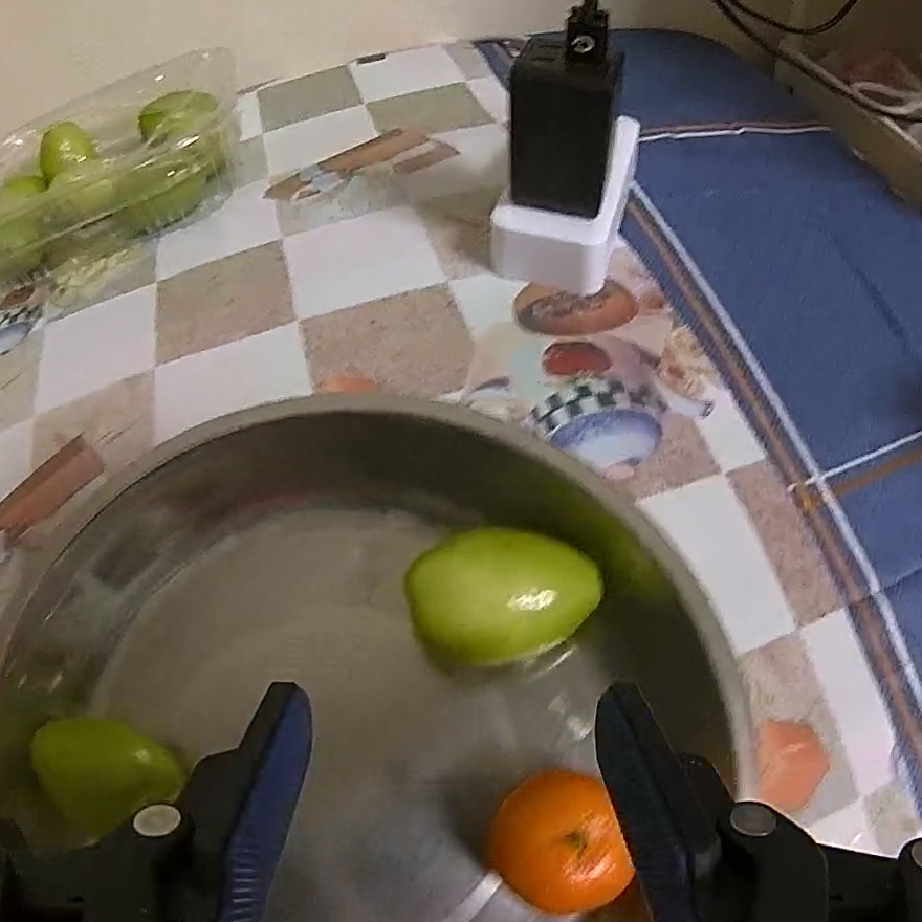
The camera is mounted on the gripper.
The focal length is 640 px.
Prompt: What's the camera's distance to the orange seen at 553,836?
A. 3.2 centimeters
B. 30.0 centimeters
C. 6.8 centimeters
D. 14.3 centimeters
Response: D

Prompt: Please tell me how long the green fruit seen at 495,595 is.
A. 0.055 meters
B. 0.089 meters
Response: A

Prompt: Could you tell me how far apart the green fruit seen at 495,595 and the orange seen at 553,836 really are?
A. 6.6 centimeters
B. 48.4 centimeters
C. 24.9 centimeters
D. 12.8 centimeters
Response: A

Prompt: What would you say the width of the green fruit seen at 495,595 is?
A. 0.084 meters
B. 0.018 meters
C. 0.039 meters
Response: C

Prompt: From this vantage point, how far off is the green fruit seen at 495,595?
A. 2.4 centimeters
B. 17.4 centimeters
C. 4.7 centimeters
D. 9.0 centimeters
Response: B

